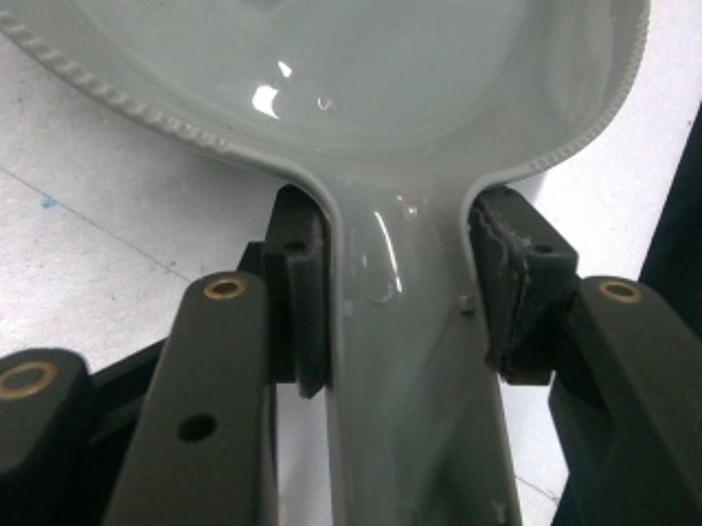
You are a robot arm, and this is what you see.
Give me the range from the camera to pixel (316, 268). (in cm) 8.0cm.
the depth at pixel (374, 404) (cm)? 8.4cm.
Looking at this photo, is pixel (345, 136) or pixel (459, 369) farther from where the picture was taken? Pixel (345, 136).
